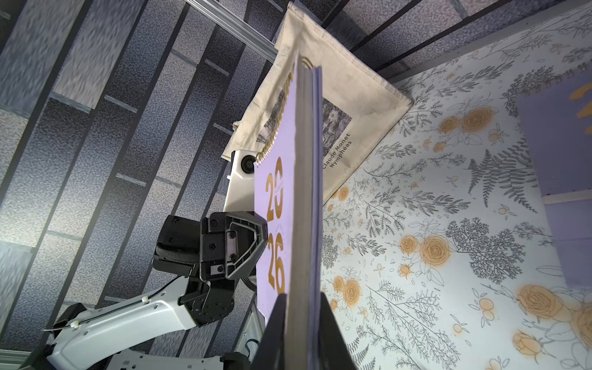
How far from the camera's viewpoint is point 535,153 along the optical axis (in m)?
0.24

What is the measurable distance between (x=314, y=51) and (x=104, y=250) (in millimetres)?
732

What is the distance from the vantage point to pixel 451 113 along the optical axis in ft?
1.13

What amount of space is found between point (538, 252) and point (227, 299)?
366 mm

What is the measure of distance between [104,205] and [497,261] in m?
0.82

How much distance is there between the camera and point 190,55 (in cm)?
59.6

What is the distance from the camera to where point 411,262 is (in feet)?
1.04

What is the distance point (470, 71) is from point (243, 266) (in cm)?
44.5

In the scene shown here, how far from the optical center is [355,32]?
49.6cm

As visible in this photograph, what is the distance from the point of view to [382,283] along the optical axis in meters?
0.35

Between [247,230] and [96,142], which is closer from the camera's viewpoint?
[247,230]

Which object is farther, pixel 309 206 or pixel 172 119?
pixel 172 119

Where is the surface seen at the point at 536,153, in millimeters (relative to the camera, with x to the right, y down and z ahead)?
(272, -35, 236)

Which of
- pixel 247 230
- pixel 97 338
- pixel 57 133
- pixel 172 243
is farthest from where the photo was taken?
pixel 57 133

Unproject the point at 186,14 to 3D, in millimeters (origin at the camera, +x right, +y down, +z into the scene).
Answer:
(-317, -454, 583)

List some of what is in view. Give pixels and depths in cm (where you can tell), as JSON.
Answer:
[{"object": "beige tote bag", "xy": [345, 96], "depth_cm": 45.4}, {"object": "held calendar", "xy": [304, 191]}]

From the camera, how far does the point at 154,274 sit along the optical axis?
0.63 metres

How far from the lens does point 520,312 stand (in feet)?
0.67
